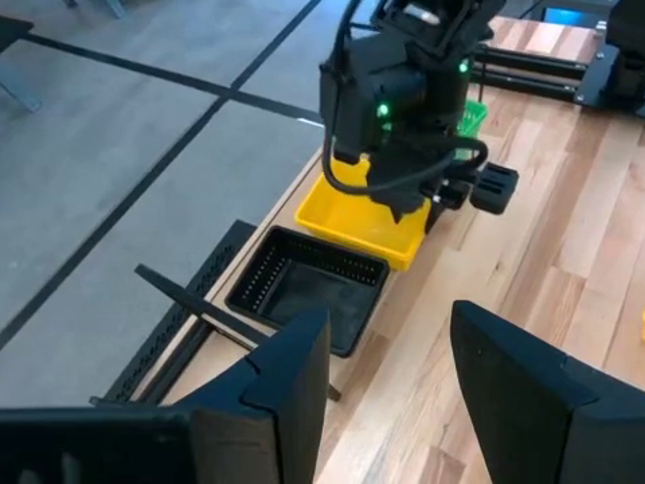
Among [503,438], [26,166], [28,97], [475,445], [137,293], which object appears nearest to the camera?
[503,438]

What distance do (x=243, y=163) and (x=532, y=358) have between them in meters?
2.06

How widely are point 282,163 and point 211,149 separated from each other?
409mm

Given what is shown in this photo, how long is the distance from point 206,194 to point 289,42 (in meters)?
1.11

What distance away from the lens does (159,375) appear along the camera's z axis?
1.876ft

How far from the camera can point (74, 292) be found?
1.88 meters

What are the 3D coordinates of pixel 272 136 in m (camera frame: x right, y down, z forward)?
(-0.238, -0.508, 2.123)

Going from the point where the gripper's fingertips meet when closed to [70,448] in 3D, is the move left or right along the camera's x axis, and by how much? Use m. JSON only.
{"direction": "left", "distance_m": 0.038}

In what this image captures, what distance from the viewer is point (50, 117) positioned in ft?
8.78

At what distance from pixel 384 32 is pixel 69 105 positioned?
9.575 ft

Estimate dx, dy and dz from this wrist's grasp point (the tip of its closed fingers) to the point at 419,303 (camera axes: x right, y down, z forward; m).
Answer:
(0.109, 0.058, 0.444)

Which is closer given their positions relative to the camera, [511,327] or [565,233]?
[511,327]

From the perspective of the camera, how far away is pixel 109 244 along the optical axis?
198.6 centimetres

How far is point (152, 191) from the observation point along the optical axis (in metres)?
2.11

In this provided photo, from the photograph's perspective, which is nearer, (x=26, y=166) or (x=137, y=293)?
(x=137, y=293)

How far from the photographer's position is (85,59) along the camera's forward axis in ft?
9.72

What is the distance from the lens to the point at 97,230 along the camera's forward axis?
2.05m

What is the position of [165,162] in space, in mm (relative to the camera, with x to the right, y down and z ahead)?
(-770, -396, 2206)

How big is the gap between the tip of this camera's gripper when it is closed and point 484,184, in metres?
0.32

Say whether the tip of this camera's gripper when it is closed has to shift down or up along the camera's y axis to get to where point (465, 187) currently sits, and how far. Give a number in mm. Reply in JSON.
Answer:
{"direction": "up", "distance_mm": 72}

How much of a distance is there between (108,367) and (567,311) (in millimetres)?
1614

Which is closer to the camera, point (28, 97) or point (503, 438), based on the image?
point (503, 438)

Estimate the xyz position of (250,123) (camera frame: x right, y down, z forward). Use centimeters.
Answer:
(-35.5, -59.5, 221.1)

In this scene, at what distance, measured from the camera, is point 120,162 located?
228.8cm

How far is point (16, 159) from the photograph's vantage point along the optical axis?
251.8cm

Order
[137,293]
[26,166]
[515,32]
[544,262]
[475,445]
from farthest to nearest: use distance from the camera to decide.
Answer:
[26,166], [137,293], [515,32], [544,262], [475,445]

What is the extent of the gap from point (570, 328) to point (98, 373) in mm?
1644
